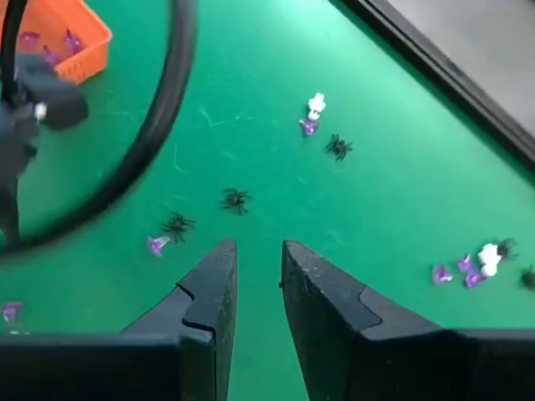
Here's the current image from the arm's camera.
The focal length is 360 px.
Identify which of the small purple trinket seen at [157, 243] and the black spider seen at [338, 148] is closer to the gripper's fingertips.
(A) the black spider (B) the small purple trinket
B

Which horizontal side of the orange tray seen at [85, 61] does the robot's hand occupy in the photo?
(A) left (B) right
B

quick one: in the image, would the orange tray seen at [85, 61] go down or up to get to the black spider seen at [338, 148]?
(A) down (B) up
A

